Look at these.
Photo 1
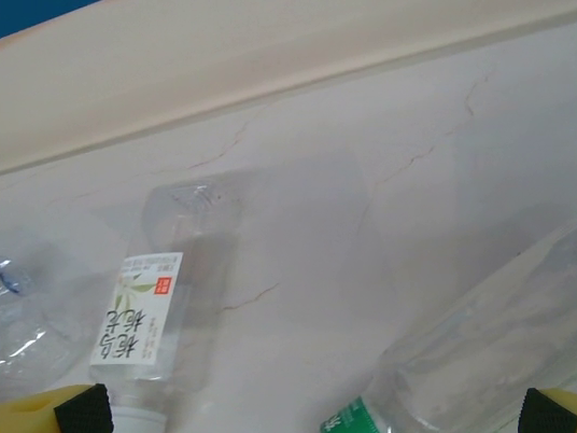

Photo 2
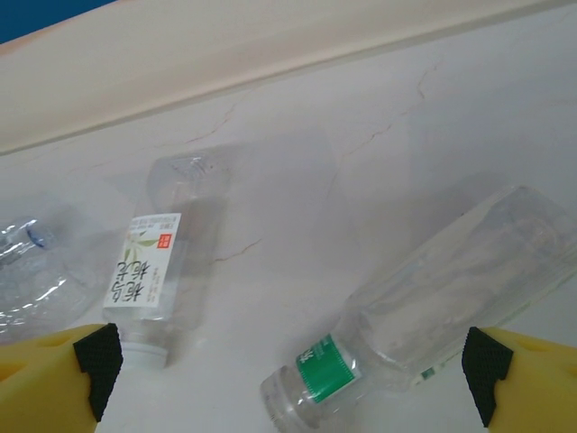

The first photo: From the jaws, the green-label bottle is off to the right as seen in the photo.
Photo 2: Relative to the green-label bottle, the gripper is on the left.
